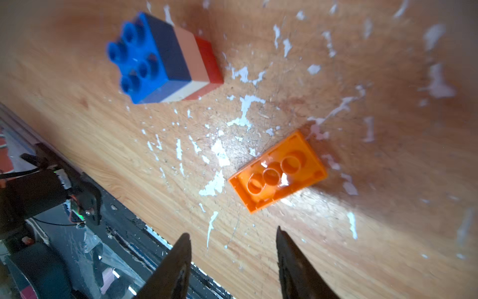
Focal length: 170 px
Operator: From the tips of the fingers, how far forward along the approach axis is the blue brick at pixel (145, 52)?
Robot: 2.8 cm
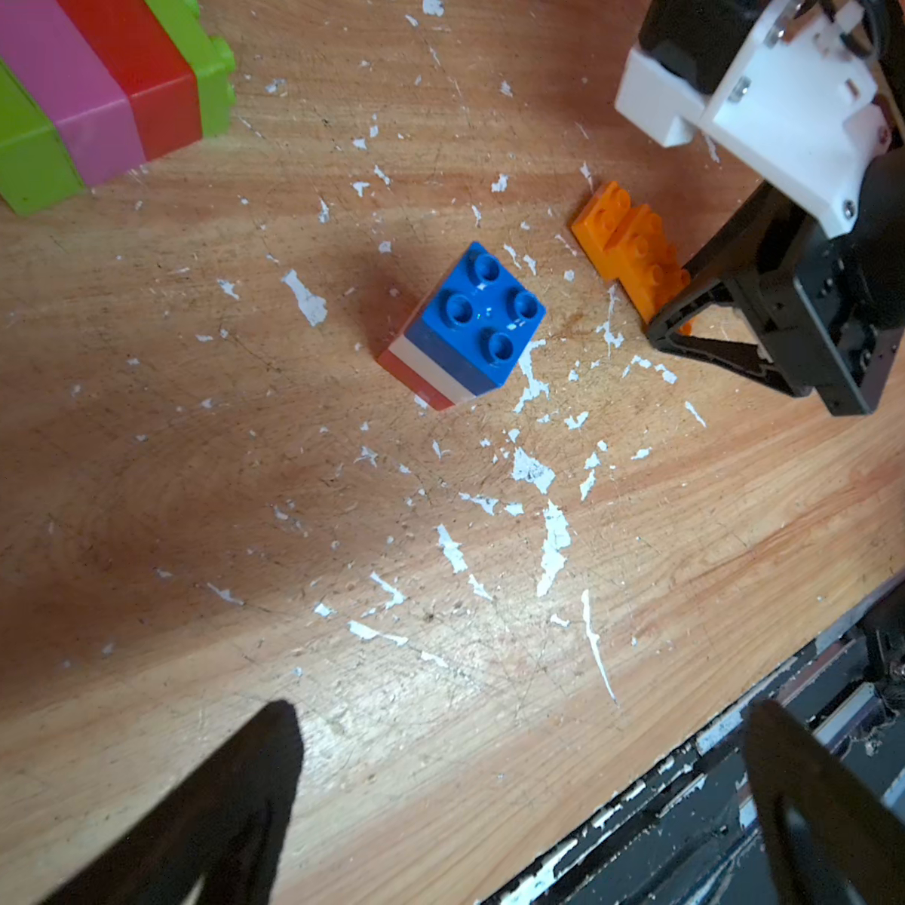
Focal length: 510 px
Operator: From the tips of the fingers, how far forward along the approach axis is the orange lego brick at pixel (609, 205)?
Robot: 20.6 cm
